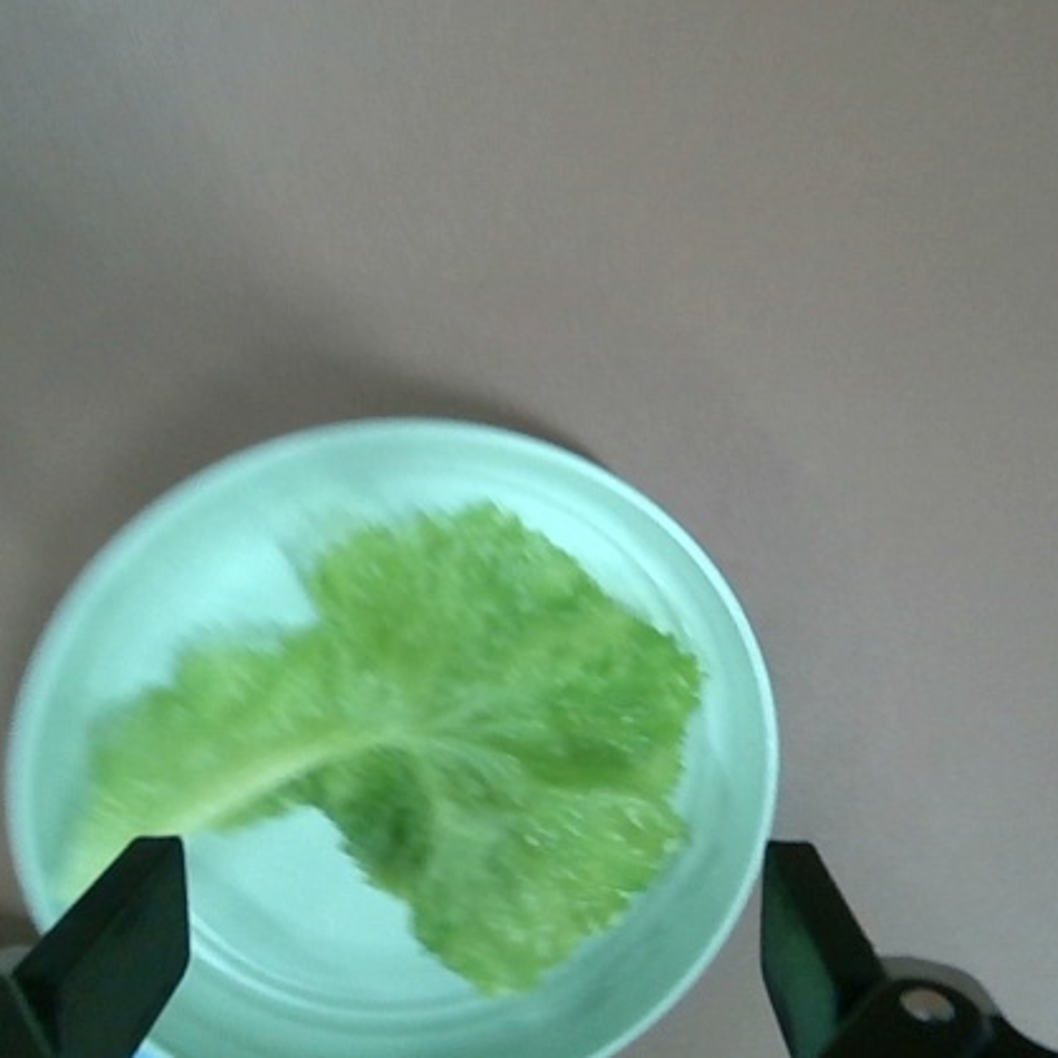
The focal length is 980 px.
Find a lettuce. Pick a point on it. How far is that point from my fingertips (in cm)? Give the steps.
Where the fingertips would meet: at (474, 896), depth ≈ 16.4 cm
Lettuce: at (473, 710), depth ≈ 26.2 cm
Ahead = object depth - fingertip depth = 26.2 - 16.4 = 9.8 cm
Right of the fingertips ≈ -0.6 cm
Down from the fingertips ≈ -1.3 cm
Straight-line distance = √(ahead² + right² + down²) = √(9.8² + (-0.6)² + (-1.3)²) = 9.9 cm
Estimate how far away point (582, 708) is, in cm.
26.9
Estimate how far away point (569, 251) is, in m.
0.260
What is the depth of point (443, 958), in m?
0.259
